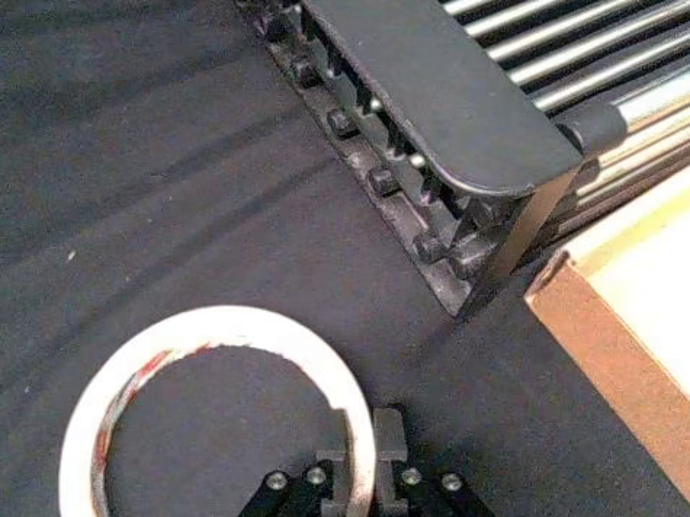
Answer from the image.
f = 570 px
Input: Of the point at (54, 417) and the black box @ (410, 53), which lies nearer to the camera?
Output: black box @ (410, 53)
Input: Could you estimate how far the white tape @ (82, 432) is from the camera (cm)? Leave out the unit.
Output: 17.7
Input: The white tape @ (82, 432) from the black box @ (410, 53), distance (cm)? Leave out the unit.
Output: 14.8
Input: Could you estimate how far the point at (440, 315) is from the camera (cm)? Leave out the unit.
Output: 20.3
